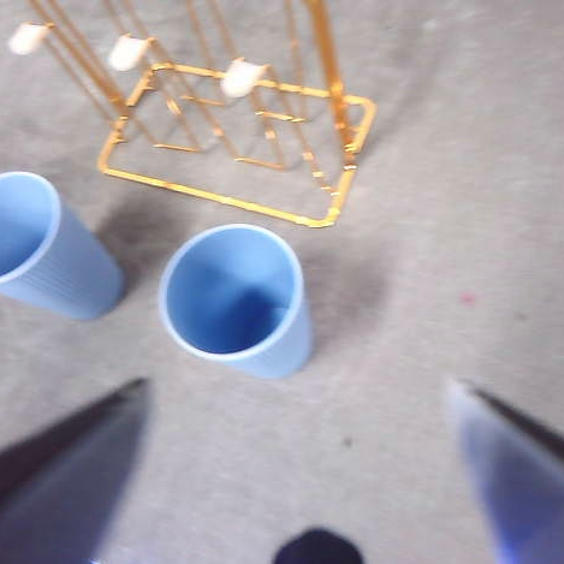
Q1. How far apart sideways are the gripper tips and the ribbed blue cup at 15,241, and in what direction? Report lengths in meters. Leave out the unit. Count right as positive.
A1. -0.223

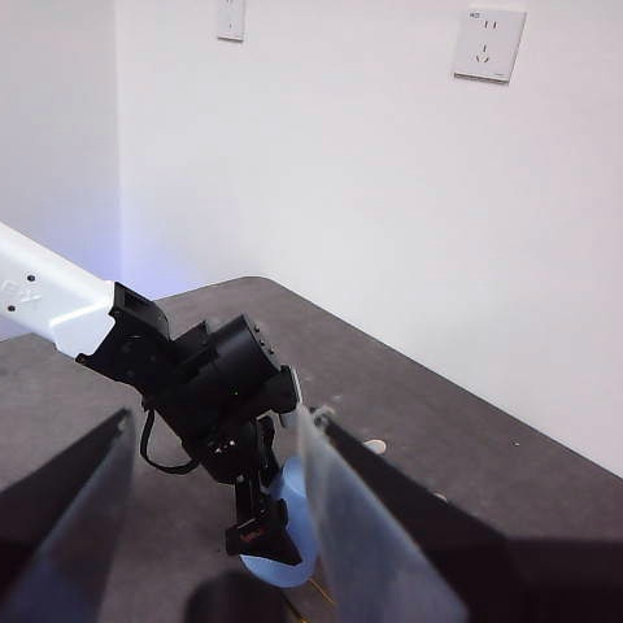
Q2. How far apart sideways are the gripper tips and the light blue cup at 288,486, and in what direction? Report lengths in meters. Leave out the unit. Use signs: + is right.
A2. 0.053

